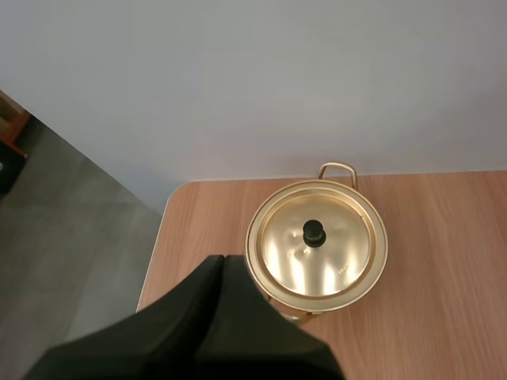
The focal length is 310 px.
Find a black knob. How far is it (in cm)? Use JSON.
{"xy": [314, 235], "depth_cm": 34.9}
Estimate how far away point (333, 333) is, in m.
0.381
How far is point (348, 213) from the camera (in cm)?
38.0
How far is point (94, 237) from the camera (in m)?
1.370
